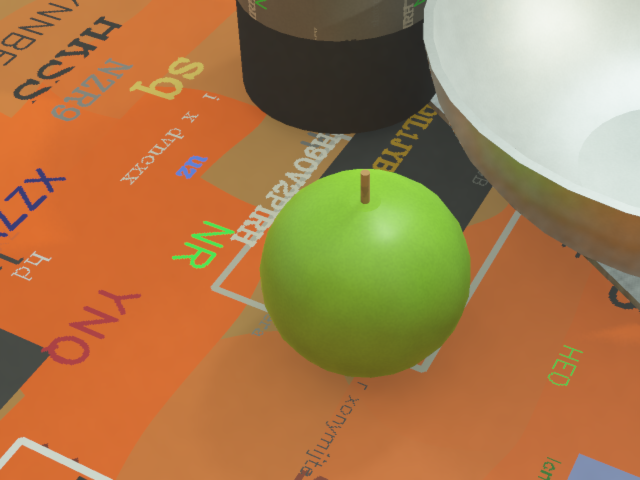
> How much extra distance from the camera does the spot at (x=94, y=308) have compared with the spot at (x=337, y=214), in millimetres? No need to be exact. Format: JSON
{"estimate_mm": 52}
> Which is more close to camera, the spot at (x=310, y=463) or the spot at (x=166, y=228)? Format: JSON
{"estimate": "spot at (x=310, y=463)"}
> Give the 3D distance separating the spot at (x=94, y=308) and the spot at (x=337, y=214). (Unit: millimetres) No need to be exact. Format: JSON
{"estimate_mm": 96}
> For this image, determine the depth of the spot at (x=407, y=12). (Unit: millimetres) No need to be exact. Format: JSON
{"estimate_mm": 385}
